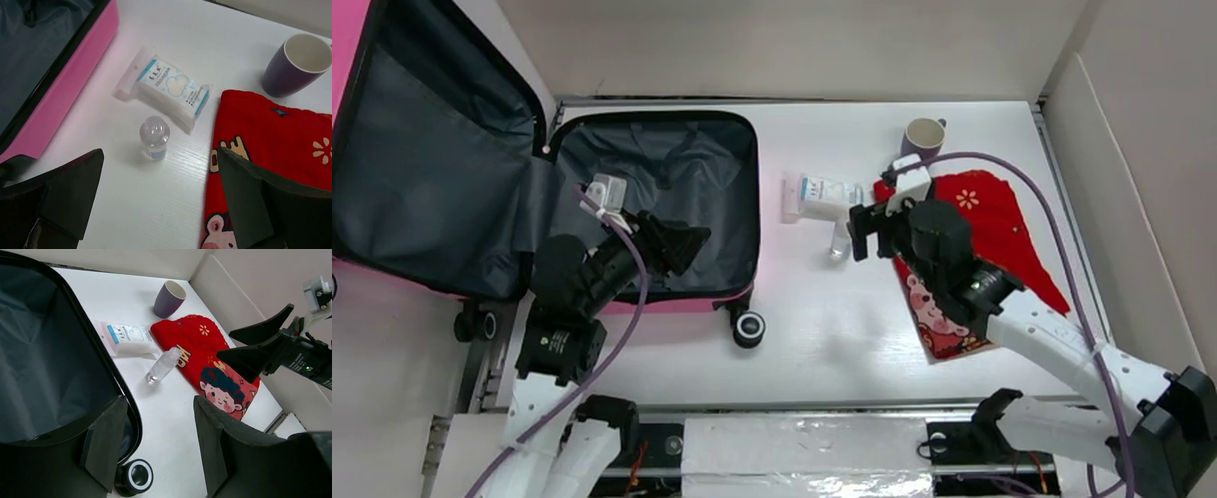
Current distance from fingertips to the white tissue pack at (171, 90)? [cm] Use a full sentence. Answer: The white tissue pack at (171, 90) sits 23.5 cm from the gripper's fingertips.
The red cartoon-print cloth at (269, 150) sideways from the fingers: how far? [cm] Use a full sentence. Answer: Measured sideways from the fingers, the position of the red cartoon-print cloth at (269, 150) is 17.7 cm right.
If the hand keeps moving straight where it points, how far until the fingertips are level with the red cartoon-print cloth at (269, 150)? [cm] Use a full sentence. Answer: In the pointing direction, the distance still to close between the jaws and the red cartoon-print cloth at (269, 150) is 10.4 cm.
